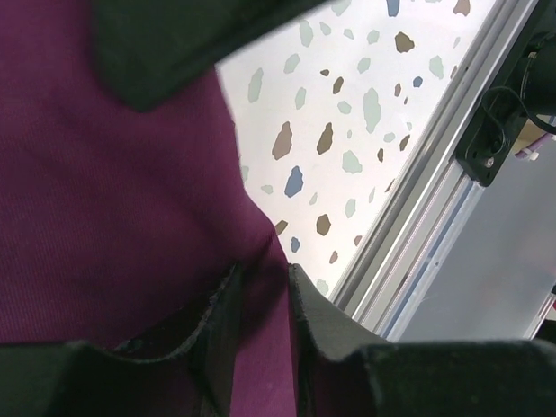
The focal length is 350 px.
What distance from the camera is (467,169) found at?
0.306 meters

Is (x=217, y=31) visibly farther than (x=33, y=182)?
No

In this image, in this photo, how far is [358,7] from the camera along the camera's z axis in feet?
0.632

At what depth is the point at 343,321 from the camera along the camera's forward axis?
8.6 cm

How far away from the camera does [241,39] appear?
0.063m

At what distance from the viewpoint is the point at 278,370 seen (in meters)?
0.157

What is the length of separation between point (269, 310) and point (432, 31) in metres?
0.212

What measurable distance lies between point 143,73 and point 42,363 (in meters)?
0.058

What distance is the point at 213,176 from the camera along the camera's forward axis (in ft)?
0.444

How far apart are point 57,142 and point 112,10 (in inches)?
2.41

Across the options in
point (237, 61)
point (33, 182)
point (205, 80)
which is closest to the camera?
point (33, 182)

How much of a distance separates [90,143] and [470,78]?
0.281 metres

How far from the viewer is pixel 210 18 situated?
6.1 centimetres

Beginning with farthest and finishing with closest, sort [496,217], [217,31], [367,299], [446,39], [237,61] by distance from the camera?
[496,217] > [367,299] > [446,39] > [237,61] > [217,31]

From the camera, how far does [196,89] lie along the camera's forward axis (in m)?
0.131

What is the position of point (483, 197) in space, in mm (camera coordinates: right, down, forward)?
(207, -11, 347)

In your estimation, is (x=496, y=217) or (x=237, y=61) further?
(x=496, y=217)

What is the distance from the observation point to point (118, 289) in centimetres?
12.8

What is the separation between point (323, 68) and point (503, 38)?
0.190m

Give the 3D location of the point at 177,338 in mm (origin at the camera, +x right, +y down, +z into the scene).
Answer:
(-21, 28, 75)

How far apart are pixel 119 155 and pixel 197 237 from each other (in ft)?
0.137

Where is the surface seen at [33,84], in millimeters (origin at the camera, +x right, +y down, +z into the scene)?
(-72, -37, 104)

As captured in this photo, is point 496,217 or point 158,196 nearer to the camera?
point 158,196
